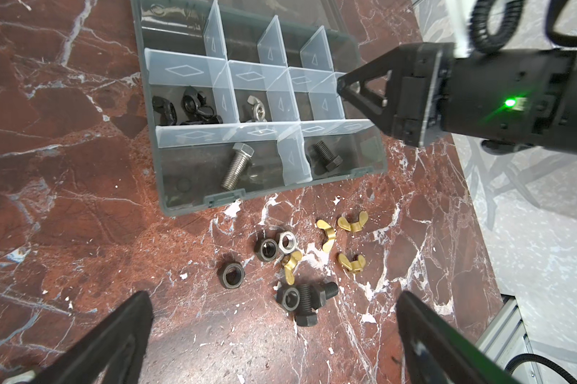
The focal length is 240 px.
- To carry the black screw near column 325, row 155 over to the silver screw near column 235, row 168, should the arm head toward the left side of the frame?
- yes
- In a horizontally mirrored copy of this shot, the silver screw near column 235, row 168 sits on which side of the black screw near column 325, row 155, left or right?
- right
